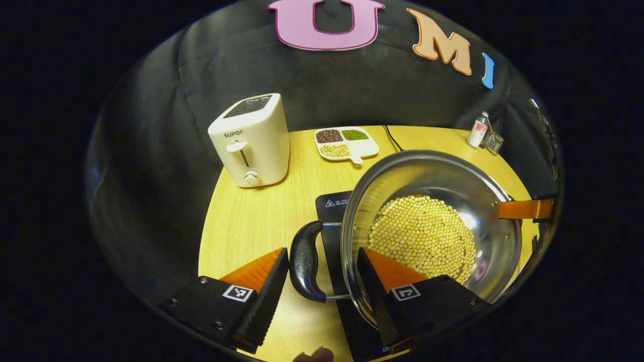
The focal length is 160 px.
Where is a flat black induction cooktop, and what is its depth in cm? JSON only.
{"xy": [331, 203], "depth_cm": 23.2}
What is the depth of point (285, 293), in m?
0.173
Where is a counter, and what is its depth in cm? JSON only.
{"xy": [241, 227], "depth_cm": 24.9}
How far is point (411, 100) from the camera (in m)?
0.403
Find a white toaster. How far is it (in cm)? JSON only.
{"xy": [252, 141], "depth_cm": 22.7}
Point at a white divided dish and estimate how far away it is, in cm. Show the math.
Position in the image: (346, 144)
Endpoints: (316, 145), (378, 145)
Apparent size = 378 - 316 = 62 px
Real size ≈ 16.0 cm
Distance = focal length × real size / apparent size = 160 × 16.0 / 62 = 41.3 cm
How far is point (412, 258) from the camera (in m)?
0.155
